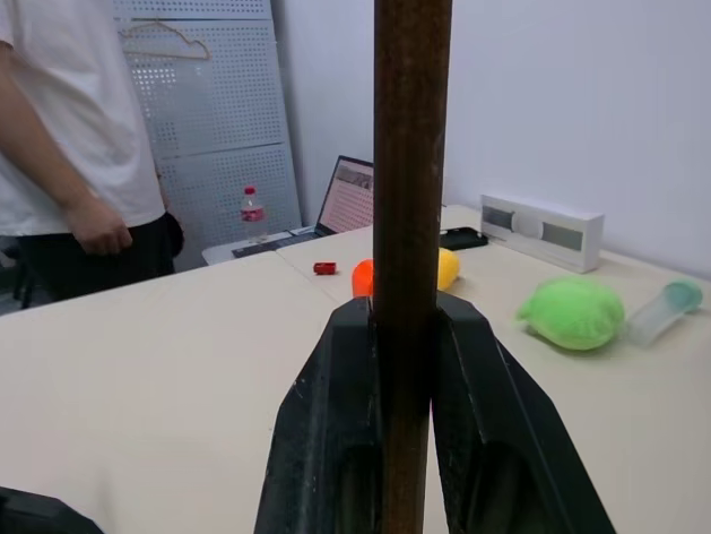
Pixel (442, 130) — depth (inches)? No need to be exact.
Pixel (442, 130) sits about 3 inches away.
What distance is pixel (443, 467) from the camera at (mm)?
74 millimetres from the camera.
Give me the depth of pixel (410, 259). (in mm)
Approximately 79 millimetres.
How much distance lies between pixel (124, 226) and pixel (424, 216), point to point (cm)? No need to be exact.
Roughly 91 centimetres in a straight line.
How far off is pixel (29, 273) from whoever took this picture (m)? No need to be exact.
0.92 metres or so.
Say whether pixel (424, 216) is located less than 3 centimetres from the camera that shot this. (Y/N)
N
